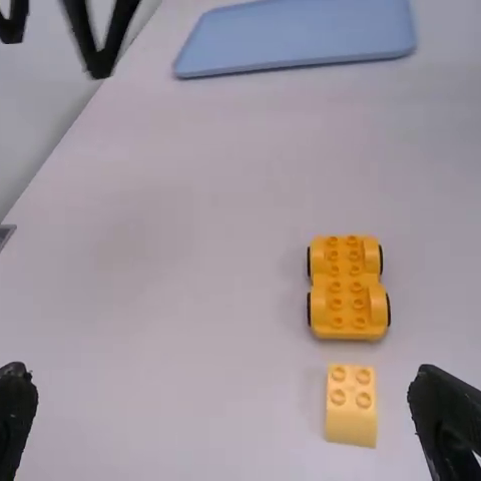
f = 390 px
### Are the gripper fingertips closer than 30 centimetres to the block at pixel <351, 405>? True or false?
True.

